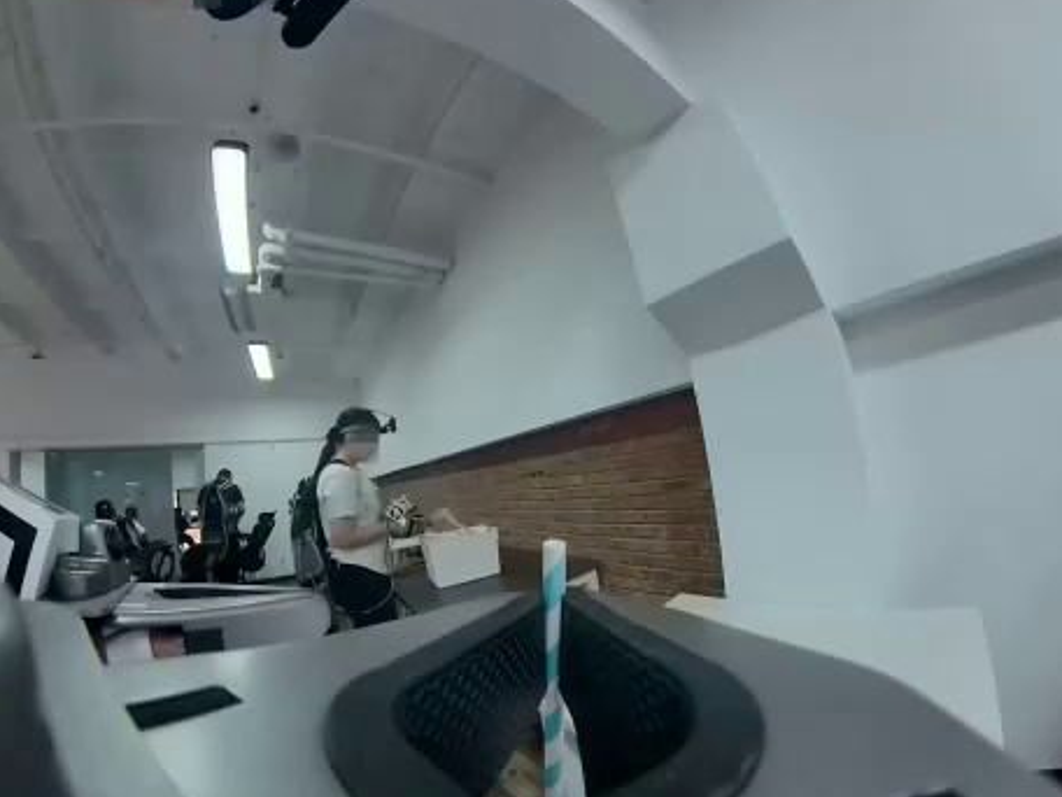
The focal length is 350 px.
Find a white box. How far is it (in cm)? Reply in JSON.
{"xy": [457, 558], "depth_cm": 144.8}
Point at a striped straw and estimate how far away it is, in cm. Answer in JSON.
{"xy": [550, 649], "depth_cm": 9.9}
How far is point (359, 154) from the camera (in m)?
1.83
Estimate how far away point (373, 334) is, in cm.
388.9
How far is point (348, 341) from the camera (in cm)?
392.2
